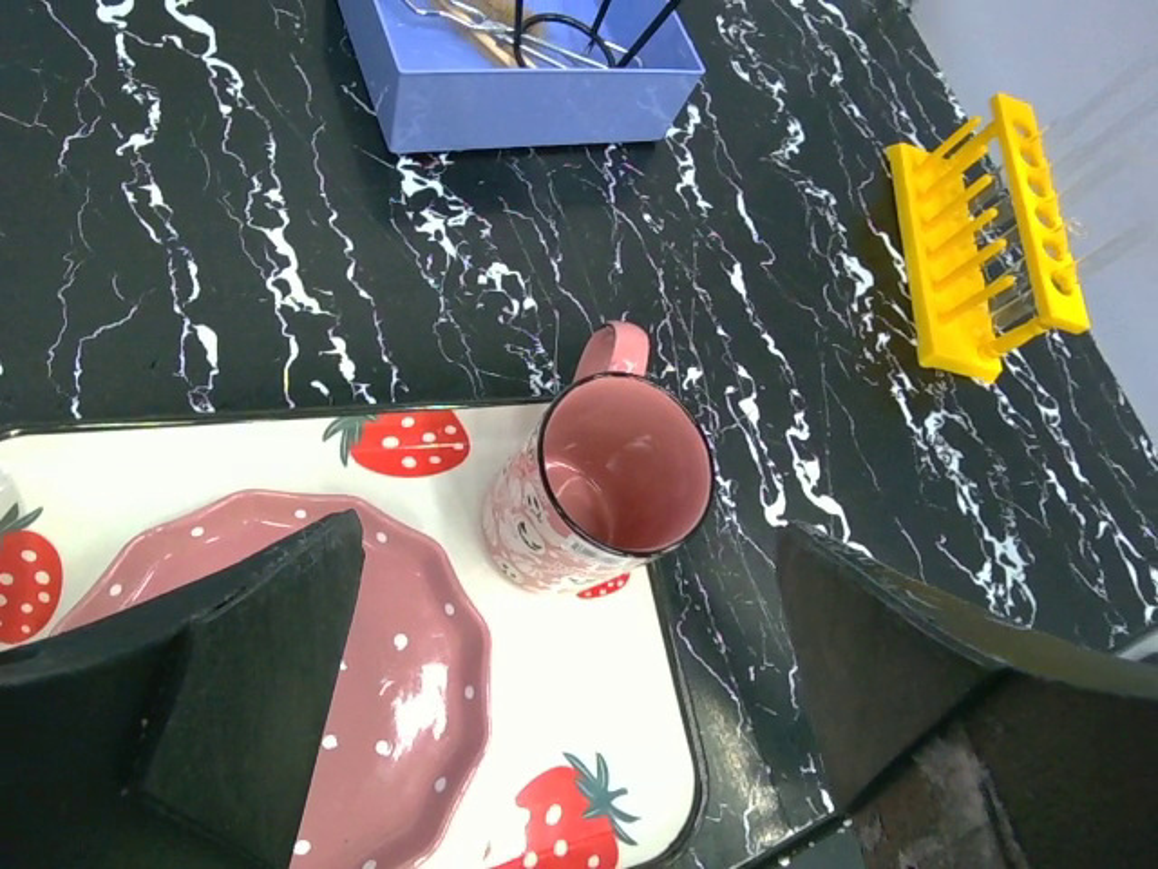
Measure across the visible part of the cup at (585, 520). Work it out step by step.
Physical size ~ 12.6 cm
Edges: (538, 590), (671, 393)
Apparent size = sqrt((671 - 538)**2 + (590 - 393)**2) = 238 px
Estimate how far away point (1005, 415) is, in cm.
59.8
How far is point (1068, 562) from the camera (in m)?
0.562
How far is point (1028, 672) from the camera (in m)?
0.069
